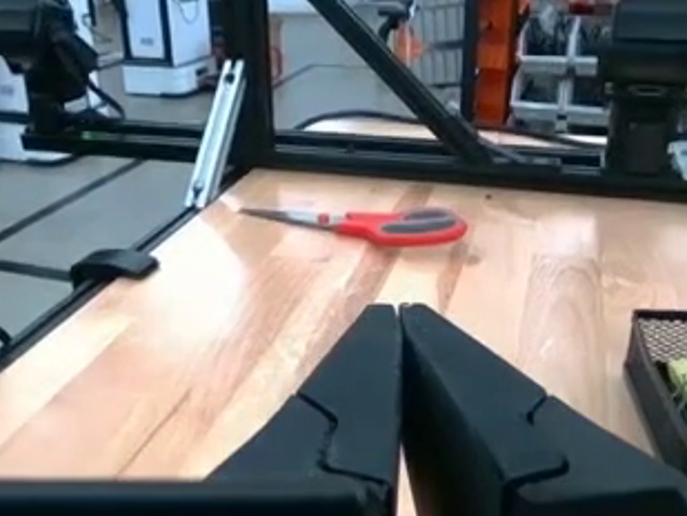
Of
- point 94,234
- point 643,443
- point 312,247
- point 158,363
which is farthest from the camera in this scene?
point 94,234

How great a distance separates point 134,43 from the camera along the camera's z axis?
3.706 meters

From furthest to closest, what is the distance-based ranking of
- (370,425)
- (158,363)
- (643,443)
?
1. (158,363)
2. (643,443)
3. (370,425)

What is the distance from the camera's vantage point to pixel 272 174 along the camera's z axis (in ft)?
2.267

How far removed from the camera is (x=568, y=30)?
2.255 meters

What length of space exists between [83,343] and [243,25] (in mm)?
349

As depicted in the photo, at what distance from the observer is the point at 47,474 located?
0.336m

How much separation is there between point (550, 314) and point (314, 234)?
19.6cm

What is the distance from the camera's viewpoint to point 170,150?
2.466 ft

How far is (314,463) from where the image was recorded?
0.207 ft

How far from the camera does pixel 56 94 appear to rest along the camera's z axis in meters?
0.765

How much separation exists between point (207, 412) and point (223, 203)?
0.289 meters

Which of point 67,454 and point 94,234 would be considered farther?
point 94,234

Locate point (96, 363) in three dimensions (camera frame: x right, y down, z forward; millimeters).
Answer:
(-141, 60, 415)

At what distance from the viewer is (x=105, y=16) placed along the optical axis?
3.687 metres

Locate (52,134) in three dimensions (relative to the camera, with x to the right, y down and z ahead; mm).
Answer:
(-326, -138, 794)

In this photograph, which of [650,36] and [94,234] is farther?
[94,234]

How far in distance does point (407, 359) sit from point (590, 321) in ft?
1.261

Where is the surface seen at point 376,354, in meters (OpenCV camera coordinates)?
(0.004, 0.011, 0.087)

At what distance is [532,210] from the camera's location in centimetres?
60.5

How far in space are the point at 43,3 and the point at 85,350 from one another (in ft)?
1.370
